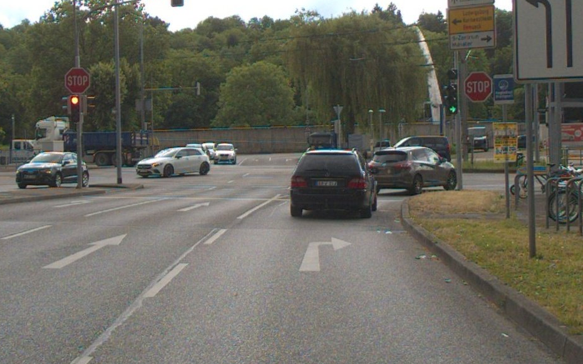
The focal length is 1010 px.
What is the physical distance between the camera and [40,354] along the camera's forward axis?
7.22m

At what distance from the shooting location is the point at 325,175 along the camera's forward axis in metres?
21.6

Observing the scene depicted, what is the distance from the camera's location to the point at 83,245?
1500 cm

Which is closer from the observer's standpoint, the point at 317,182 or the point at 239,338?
the point at 239,338

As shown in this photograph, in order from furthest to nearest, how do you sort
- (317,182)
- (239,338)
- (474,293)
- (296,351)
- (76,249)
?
(317,182)
(76,249)
(474,293)
(239,338)
(296,351)

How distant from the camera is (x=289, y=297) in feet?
32.8

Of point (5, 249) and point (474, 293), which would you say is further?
point (5, 249)

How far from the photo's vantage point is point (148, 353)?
290 inches

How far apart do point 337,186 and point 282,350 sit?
14.1 metres

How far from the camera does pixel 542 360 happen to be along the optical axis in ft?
24.0

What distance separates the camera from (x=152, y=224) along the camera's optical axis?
19.3m

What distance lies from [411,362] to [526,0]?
5947 mm

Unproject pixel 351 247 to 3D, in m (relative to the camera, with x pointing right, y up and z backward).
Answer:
(0.89, -0.93, -15.14)

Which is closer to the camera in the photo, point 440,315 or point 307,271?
point 440,315

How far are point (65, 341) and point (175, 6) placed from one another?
1085 inches

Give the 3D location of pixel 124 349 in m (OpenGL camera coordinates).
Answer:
(-1.23, -1.18, -7.46)

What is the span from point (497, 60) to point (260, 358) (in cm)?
592

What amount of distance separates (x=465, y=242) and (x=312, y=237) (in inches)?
135

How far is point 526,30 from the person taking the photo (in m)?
11.8

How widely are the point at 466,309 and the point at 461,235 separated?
5.80 meters

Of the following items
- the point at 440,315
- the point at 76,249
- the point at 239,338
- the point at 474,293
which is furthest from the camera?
the point at 76,249

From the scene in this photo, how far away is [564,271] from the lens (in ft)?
36.0

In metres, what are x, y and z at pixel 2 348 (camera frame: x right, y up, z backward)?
(-2.14, -1.17, -7.45)
